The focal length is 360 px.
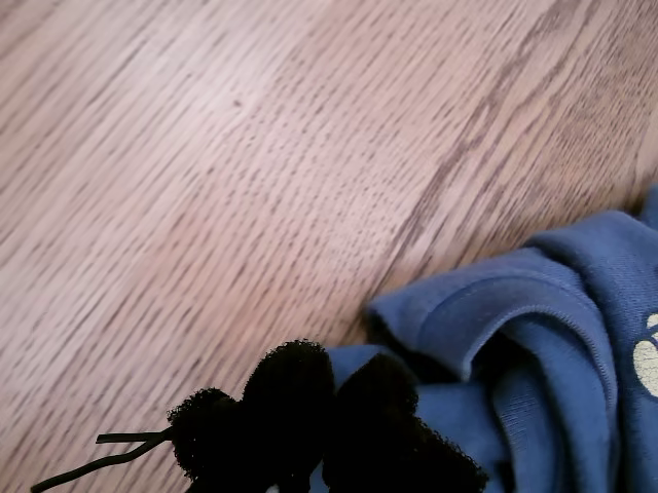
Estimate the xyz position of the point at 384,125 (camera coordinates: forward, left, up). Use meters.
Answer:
(0.149, -0.022, 0.049)

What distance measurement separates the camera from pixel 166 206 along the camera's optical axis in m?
0.13

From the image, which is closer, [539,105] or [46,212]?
[46,212]

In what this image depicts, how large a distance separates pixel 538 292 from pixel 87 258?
0.15m

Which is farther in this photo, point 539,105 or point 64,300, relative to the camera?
point 539,105

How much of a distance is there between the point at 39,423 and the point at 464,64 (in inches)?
8.40

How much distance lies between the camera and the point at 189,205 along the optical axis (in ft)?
0.43

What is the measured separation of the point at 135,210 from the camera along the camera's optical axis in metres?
0.13

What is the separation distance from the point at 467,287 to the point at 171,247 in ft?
0.34

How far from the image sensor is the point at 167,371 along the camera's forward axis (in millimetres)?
126

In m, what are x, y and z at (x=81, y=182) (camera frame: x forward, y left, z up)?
(0.123, 0.085, 0.021)

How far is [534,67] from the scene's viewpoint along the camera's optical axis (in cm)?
16.8

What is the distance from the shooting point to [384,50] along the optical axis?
15.1 centimetres

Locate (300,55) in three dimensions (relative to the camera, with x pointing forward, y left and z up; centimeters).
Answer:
(14.2, 1.2, 7.5)

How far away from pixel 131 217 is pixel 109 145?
26 mm

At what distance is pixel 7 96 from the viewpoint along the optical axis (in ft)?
0.39

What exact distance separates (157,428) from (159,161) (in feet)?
0.31

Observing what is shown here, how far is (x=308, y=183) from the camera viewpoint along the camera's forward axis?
140mm

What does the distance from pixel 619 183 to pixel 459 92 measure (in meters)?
0.09

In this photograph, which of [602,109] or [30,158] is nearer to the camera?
[30,158]

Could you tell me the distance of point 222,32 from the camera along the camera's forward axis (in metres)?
0.14
